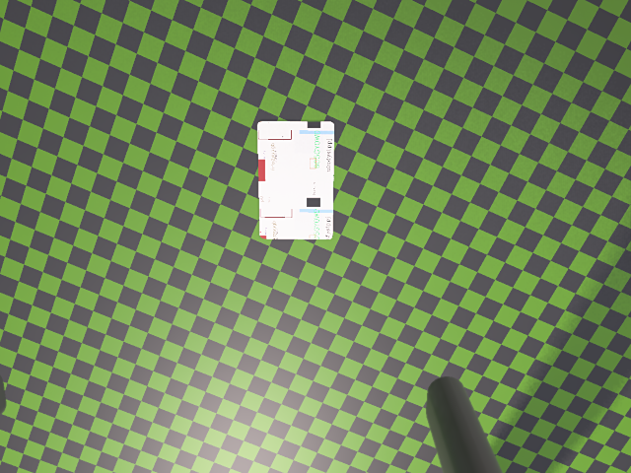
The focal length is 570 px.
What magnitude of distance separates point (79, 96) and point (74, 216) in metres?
0.09

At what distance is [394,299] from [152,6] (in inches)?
10.60

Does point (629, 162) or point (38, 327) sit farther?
point (38, 327)

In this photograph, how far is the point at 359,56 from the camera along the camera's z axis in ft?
1.27

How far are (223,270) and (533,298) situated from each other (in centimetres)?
23.7

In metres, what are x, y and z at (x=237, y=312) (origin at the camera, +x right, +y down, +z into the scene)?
(-0.061, 0.059, 0.442)

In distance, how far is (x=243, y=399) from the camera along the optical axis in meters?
0.46

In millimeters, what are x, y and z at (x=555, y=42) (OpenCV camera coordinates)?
(161, -130, 381)

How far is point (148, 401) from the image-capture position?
46.6 cm

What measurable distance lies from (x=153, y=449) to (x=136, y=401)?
47 mm

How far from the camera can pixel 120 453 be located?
0.48 meters

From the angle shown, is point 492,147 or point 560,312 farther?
point 560,312

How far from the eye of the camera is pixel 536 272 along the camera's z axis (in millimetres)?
427

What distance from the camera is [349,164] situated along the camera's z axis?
40.7cm

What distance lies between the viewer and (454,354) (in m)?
0.45

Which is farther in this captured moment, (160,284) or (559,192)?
(160,284)

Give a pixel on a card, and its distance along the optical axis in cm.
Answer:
(296, 179), 41.1 cm

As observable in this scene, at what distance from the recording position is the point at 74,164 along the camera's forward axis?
41.2cm
